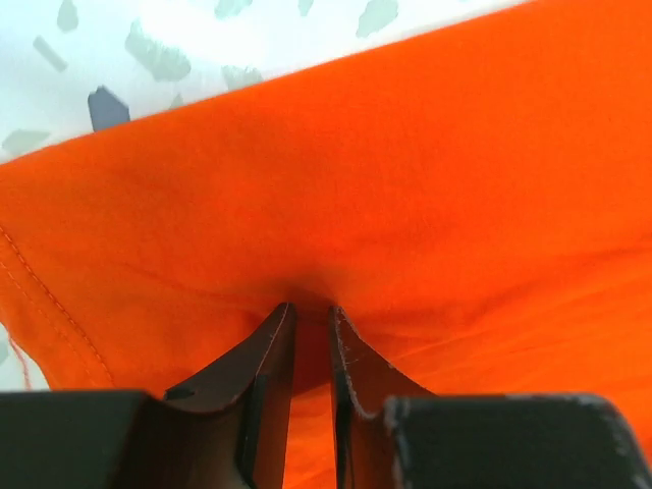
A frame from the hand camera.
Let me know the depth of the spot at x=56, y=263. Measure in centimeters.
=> 13cm
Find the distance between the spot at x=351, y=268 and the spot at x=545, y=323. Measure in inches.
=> 3in
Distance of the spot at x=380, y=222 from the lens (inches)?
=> 6in
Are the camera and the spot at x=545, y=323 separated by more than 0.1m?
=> Yes
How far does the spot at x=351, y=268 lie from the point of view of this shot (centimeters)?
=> 15cm
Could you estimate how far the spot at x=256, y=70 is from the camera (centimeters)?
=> 13cm
